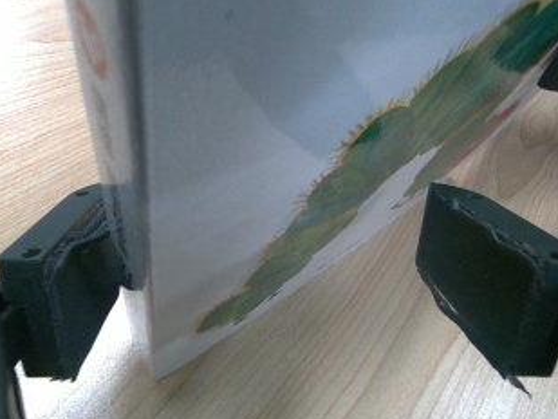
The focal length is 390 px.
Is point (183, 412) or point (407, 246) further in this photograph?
point (407, 246)

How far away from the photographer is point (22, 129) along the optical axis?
16.5 cm

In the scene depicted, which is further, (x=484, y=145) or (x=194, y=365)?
(x=484, y=145)

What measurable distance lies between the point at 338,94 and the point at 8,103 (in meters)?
0.178

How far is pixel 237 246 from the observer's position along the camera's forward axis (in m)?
0.074

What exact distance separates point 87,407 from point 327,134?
0.367 ft

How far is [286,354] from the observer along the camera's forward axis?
0.141 metres

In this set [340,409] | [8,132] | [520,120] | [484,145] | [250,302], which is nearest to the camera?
[250,302]

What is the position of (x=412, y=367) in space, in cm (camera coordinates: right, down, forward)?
(5.0, 6.0, 15.1)

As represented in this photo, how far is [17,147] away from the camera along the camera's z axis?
159mm

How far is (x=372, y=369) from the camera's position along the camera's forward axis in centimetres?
14.7

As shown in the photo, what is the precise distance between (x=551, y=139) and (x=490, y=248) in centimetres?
24.0

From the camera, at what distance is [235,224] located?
66 millimetres

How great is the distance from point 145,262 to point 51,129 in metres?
0.145

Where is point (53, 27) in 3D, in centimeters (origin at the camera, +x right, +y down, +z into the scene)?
(-12.4, -10.0, 20.5)

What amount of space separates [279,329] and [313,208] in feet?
0.252

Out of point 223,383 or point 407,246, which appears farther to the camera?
point 407,246

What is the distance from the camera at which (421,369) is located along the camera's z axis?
152mm

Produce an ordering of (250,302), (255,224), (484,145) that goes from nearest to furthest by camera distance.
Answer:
(255,224)
(250,302)
(484,145)

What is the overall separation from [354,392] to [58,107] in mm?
176

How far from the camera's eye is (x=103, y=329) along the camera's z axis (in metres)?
0.129

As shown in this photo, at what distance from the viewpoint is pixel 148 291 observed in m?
0.065

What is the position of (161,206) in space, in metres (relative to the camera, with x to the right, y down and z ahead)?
(-0.015, 0.000, 0.049)
